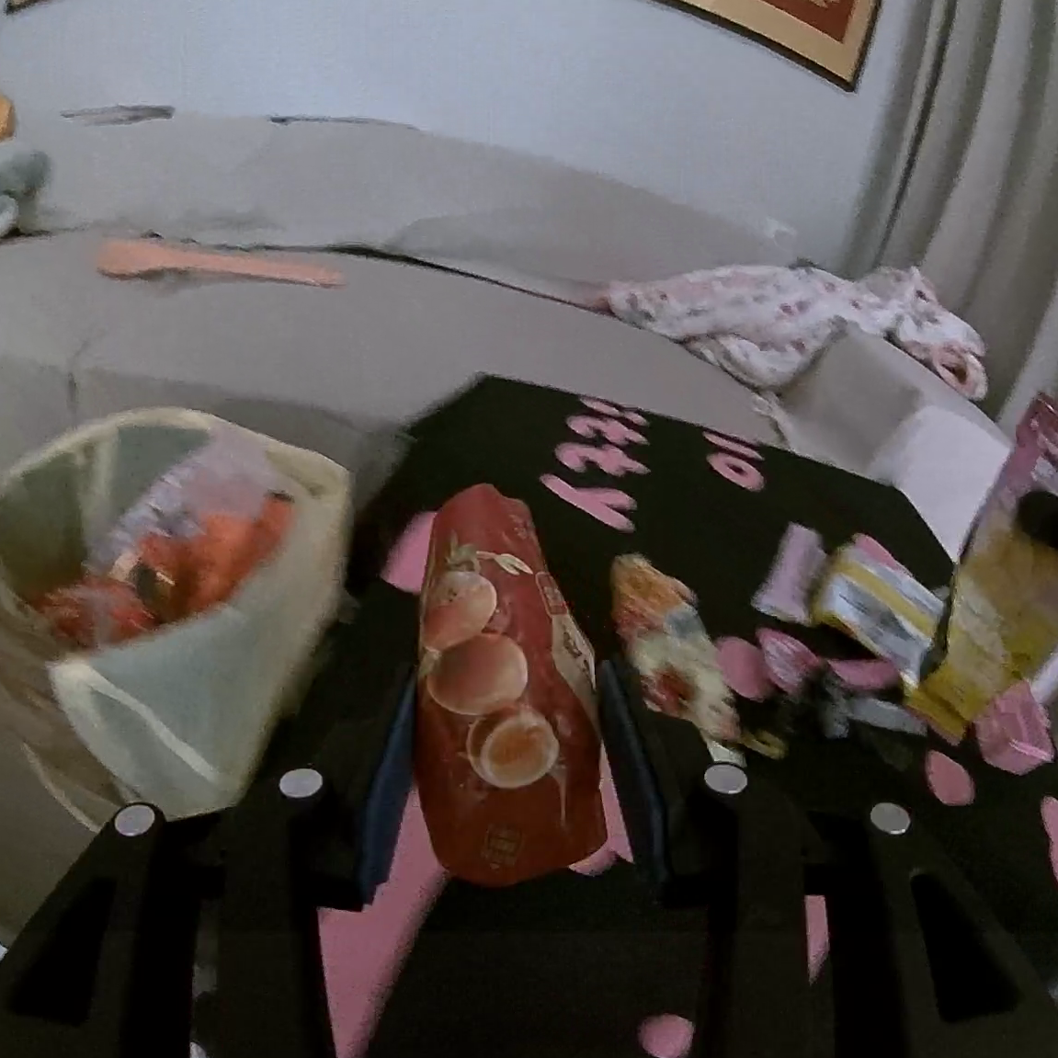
toward the pale bag seen at column 167, row 580, the camera-relative depth direction for the red snack bag seen at column 507, row 690: farther
From the camera's view, relative to the red snack bag seen at column 507, row 690, the pale bag seen at column 167, row 580 is on the left.
